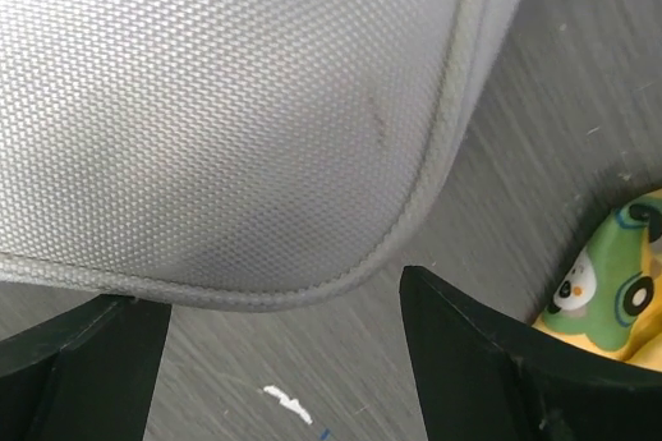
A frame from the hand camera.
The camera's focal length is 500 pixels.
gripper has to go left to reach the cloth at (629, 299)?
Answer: No
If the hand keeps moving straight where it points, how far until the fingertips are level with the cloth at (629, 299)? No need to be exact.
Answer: Counting only the direction the gripper points, the cloth at (629, 299) is ahead of the jaw tips by 0.02 m.
